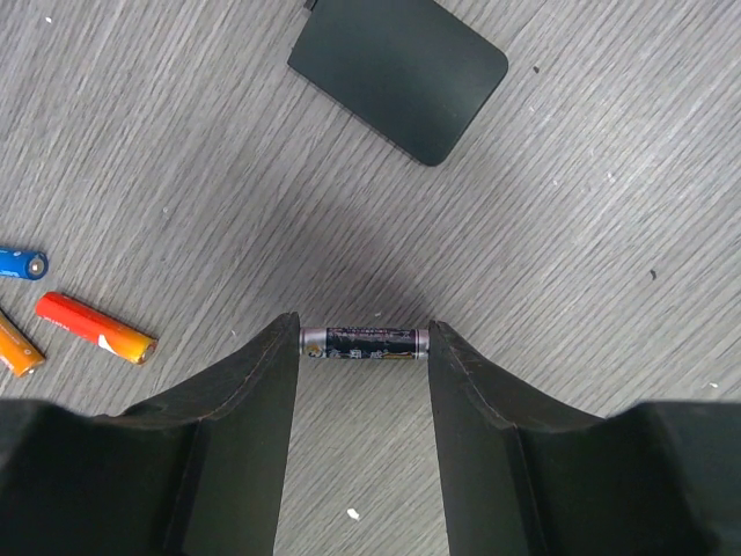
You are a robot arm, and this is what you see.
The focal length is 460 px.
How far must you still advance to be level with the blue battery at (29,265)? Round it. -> Roughly 2 centimetres
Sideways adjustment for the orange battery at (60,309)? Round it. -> Left by 11 centimetres
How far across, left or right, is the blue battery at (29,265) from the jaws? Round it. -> Left by 12 centimetres
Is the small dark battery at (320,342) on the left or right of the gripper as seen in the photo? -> Left
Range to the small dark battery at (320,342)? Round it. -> Roughly 15 centimetres
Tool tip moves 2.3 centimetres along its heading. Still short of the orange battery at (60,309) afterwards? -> No
